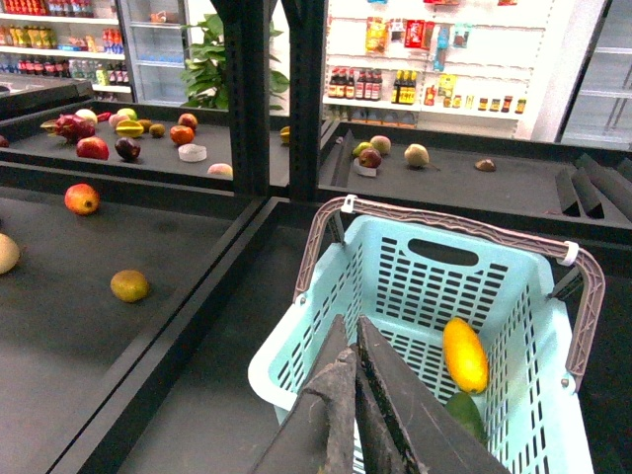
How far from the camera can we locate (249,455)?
1.607 feet

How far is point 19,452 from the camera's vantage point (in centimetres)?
47.8

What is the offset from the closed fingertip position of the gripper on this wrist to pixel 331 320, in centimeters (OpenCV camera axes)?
(1.2, 8.5, 43.5)

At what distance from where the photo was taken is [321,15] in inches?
31.24

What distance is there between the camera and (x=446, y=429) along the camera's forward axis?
0.211 ft

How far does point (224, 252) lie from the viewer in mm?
794

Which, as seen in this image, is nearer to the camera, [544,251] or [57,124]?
[544,251]

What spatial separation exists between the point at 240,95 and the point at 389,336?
0.598m

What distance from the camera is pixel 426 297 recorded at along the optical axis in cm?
65.3

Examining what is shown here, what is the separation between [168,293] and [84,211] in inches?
16.97

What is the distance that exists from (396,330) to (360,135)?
1200 millimetres

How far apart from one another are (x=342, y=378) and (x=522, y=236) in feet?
1.160

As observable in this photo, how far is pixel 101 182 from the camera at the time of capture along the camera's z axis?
1054mm

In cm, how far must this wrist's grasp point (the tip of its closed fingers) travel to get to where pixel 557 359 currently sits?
37.7

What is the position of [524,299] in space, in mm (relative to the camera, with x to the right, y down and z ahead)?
(290, 80, 542)

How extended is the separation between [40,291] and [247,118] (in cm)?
54.9

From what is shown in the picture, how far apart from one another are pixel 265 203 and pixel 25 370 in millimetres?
588

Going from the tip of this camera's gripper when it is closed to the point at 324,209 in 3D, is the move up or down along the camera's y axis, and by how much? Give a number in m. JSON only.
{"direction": "up", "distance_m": 0.058}

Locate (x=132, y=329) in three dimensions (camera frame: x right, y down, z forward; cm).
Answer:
(-31.2, 14.9, 67.0)

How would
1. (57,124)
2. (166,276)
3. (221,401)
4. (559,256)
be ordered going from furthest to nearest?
(57,124) → (166,276) → (221,401) → (559,256)

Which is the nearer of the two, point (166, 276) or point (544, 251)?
point (544, 251)

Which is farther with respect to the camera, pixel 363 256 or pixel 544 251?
pixel 363 256

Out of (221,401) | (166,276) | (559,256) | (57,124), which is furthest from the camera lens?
(57,124)

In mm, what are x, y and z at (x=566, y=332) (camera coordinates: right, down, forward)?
(264, 95, 411)

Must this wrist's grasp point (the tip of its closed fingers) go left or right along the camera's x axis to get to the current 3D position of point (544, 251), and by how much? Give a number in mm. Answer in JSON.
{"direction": "right", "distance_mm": 205}

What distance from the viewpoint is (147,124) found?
1.656m

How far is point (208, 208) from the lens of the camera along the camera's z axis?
1.016 metres
